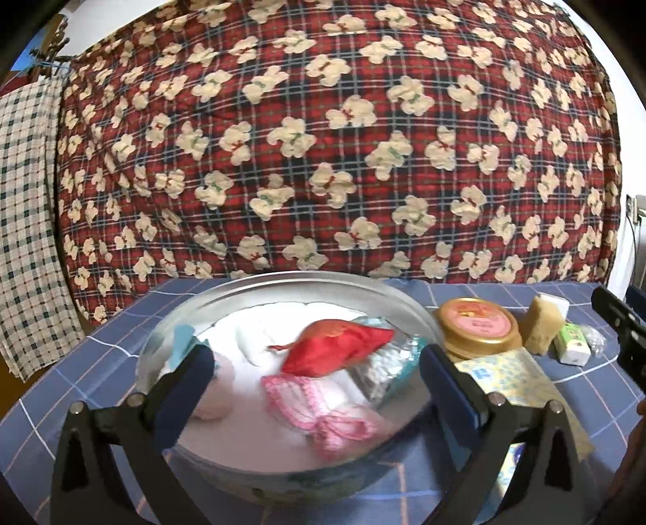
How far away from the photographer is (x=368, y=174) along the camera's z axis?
364mm

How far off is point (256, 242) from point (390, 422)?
0.380 metres

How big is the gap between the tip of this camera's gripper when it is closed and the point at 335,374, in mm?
60

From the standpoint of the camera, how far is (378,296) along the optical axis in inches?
11.54

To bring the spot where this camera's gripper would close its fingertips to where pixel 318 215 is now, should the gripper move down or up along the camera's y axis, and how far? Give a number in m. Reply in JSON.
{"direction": "up", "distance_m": 0.136}

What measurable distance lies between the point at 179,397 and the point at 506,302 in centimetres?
47.3

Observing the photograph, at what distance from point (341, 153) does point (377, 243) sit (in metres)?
0.164

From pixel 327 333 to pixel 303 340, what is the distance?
0.70 inches

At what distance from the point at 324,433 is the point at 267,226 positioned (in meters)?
0.353

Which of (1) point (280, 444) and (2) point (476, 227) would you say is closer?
(1) point (280, 444)

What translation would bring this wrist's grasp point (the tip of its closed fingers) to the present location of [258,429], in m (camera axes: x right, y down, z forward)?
(-0.044, 0.084, 0.030)

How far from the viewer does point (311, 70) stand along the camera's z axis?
302 millimetres

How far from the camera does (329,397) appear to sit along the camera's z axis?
0.158 meters

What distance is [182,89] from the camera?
1.055 ft

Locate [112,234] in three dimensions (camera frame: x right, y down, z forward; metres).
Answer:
(-0.550, -0.114, 0.494)

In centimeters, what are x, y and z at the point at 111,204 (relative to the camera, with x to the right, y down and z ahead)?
(-55.2, -19.4, 47.6)

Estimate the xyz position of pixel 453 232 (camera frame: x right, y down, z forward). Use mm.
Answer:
(249, -80, 393)

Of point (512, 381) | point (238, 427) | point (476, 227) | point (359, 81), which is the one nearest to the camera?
point (512, 381)

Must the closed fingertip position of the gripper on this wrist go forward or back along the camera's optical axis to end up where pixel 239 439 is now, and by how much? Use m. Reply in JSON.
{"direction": "forward", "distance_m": 0.021}

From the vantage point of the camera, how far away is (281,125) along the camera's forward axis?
1.124ft

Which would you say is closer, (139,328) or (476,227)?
(139,328)

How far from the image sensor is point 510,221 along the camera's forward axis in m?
0.373

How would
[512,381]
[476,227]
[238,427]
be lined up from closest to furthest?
[512,381], [238,427], [476,227]

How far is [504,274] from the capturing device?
1.368 ft

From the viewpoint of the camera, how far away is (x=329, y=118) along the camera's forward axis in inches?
13.05

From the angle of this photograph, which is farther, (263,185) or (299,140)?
(263,185)

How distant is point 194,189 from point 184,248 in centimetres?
14.6
